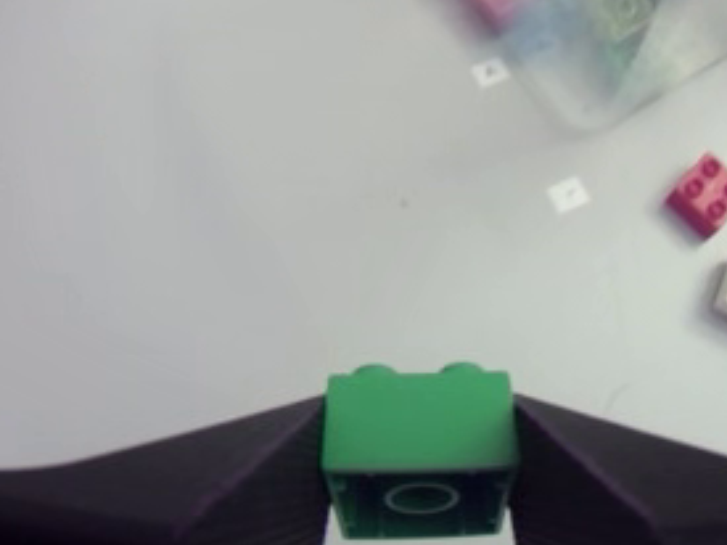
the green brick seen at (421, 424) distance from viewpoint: 3.7 inches
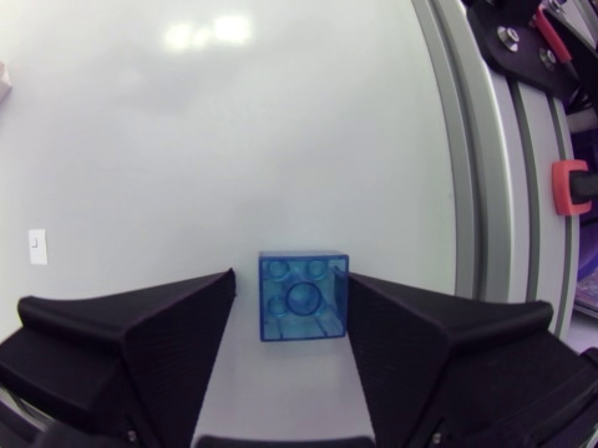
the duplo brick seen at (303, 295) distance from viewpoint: 4.1 inches
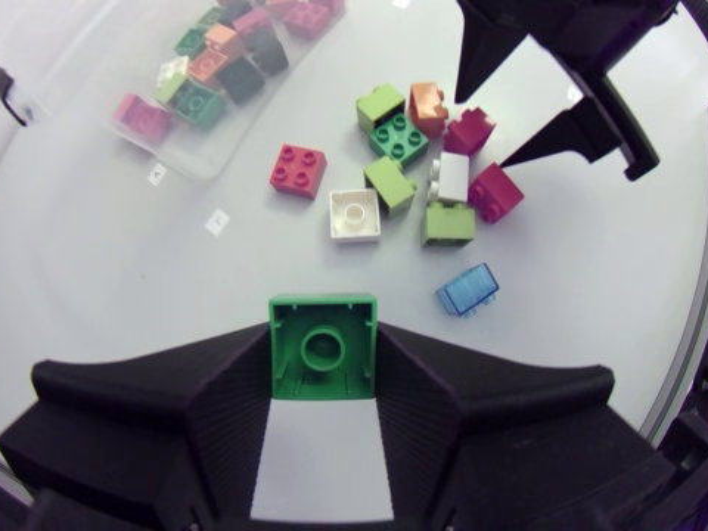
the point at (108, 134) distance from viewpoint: 10.5 inches
